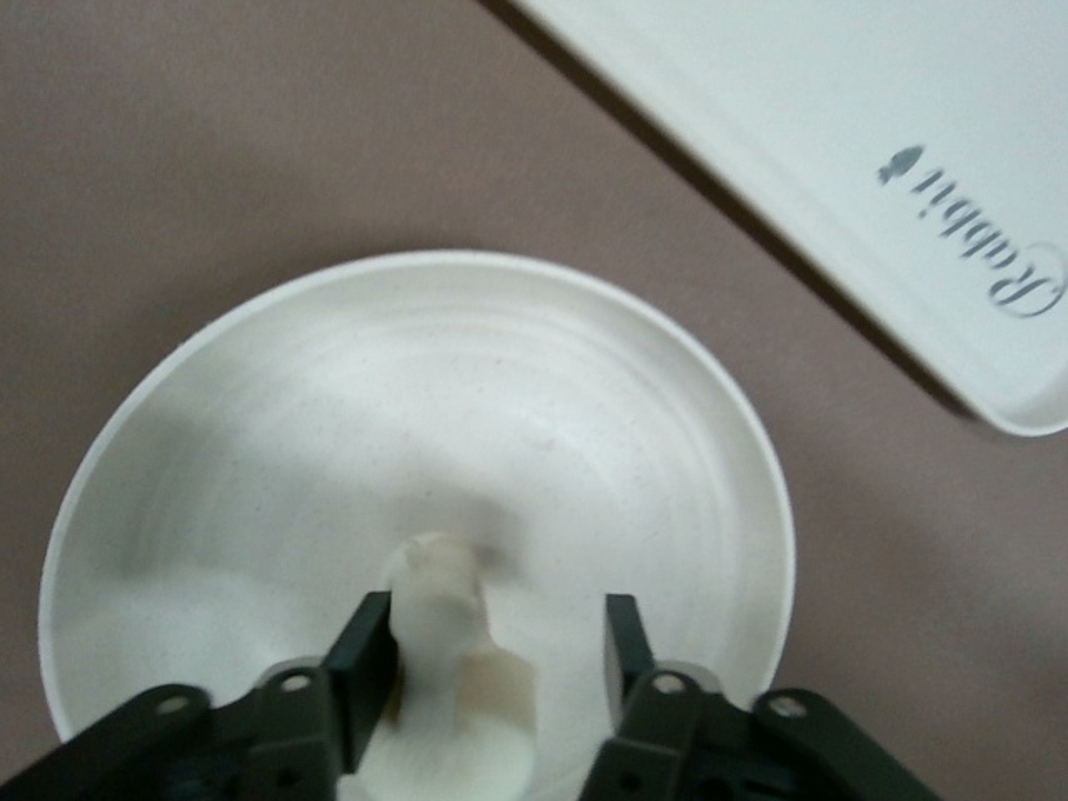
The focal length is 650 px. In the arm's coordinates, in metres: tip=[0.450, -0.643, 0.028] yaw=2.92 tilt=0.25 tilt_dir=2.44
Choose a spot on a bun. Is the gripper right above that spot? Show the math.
Bun: at (436, 633)
Going straight down, the gripper lands at: (498, 652)
Error right in the picture ≈ -0.016 m
Error up in the picture ≈ 0.020 m
Picture right, in the arm's axes = (cos(yaw), sin(yaw)) = (cos(2.92), sin(2.92)) = (-0.976, 0.220)
Picture up, in the arm's axes = (-sin(yaw), cos(yaw)) = (-0.220, -0.976)
Move = error right × picture right + error up × picture up = -0.016 × (-0.976, 0.220) + 0.020 × (-0.220, -0.976) = (0.011, -0.023) m
Target = tip + move = (0.450, -0.643) + (0.011, -0.023) = (0.461, -0.666) m
Length of the move = √(0.011² + (-0.023)²) = 0.025 m
Lined up (within 0.02 m)? 0.025 ≥ 0.02, so no
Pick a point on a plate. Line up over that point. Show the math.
Plate: at (501, 386)
Going straight down, the gripper lands at: (498, 652)
Error right in the picture ≈ 0.007 m
Error up in the picture ≈ 0.065 m
Picture right, in the arm's axes = (cos(yaw), sin(yaw)) = (cos(2.92), sin(2.92)) = (-0.976, 0.220)
Picture up, in the arm's axes = (-sin(yaw), cos(yaw)) = (-0.220, -0.976)
Move = error right × picture right + error up × picture up = 0.007 × (-0.976, 0.220) + 0.065 × (-0.220, -0.976) = (-0.021, -0.062) m
Target = tip + move = (0.450, -0.643) + (-0.021, -0.062) = (0.429, -0.705) m
Length of the move = √((-0.021)² + (-0.062)²) = 0.065 m
Lined up before moving (within 0.02 m)? 0.065 ≥ 0.02, so no
